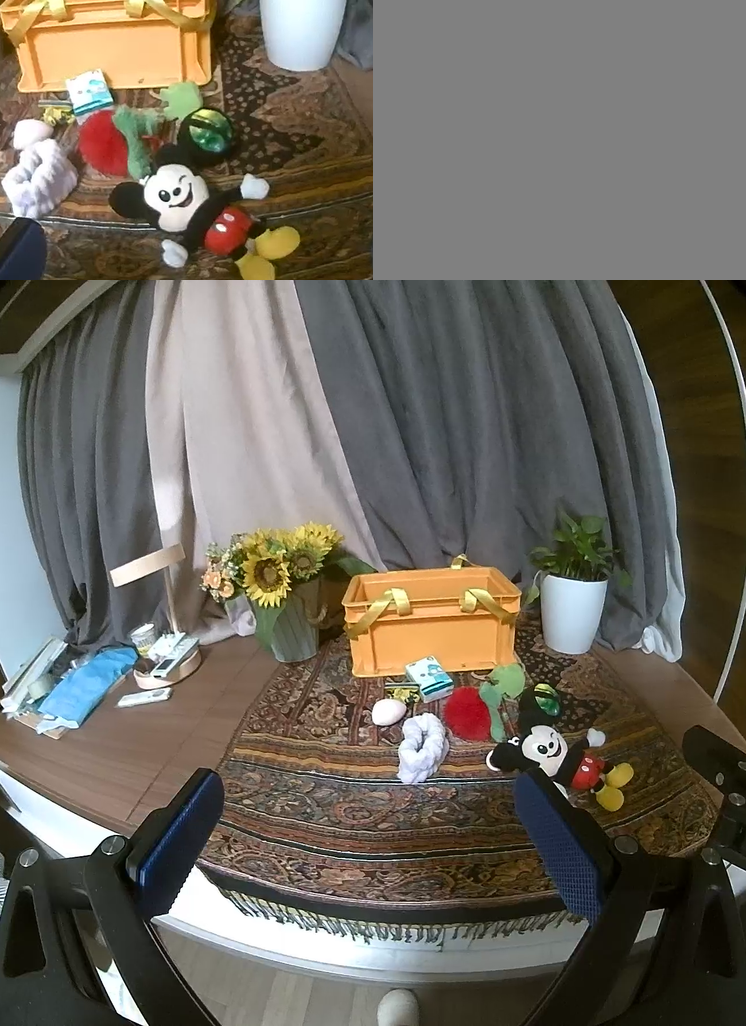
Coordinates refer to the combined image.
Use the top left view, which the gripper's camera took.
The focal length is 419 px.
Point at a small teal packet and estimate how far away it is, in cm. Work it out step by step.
Position in the image: (89, 90)
Opposite edges: (70, 102), (108, 86)
Apparent size = √((108 - 70)² + (102 - 86)²) = 41 px
Real size ≈ 5.5 cm
Depth = focal length · real size / apparent size = 419 · 5.5 / 41 = 56.2 cm
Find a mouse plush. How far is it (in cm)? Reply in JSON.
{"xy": [197, 211], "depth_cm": 35.6}
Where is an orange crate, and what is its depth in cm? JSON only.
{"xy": [115, 41], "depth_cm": 55.5}
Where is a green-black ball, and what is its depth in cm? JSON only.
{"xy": [208, 133], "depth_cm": 43.2}
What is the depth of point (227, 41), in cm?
72.3
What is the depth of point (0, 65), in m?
0.68
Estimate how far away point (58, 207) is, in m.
0.40
